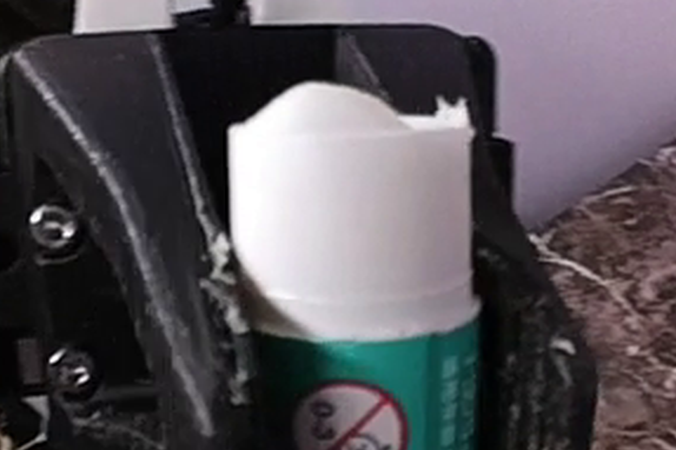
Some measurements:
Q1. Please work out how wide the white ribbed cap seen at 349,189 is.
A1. 2.0 centimetres.

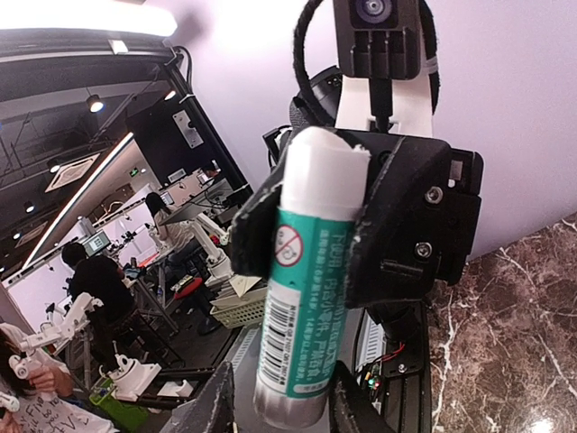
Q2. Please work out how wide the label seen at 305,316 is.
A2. 2.0 centimetres.

